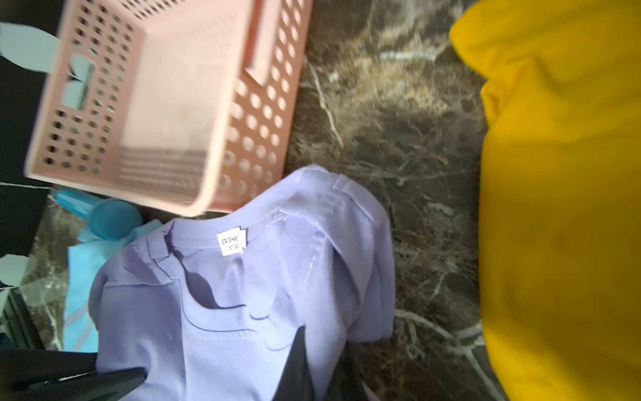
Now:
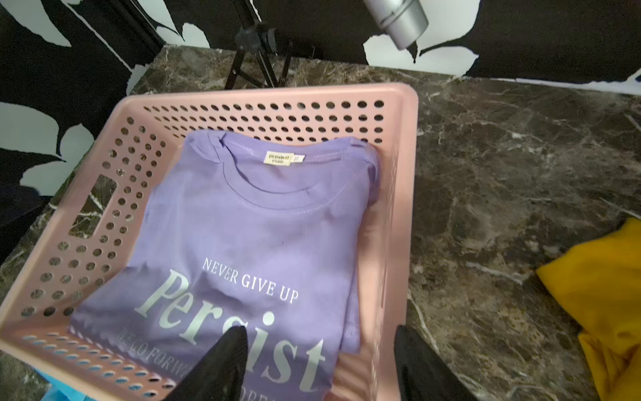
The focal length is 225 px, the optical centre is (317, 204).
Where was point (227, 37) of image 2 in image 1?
out of view
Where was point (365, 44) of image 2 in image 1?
out of view
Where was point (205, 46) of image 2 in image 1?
out of view
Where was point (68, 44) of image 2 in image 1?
out of view
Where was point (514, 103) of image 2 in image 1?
out of view
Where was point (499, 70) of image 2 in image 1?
out of view
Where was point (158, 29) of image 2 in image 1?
out of view
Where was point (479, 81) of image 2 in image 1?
out of view
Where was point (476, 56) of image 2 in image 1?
out of view
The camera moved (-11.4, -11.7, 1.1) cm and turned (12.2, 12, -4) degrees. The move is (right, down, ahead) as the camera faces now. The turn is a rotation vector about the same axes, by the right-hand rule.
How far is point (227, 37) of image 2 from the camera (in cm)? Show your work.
In image 1: out of view, so can't triangulate
Depth ≈ 40.1 cm
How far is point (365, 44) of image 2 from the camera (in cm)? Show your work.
In image 1: out of view, so can't triangulate
Depth ≈ 31.6 cm
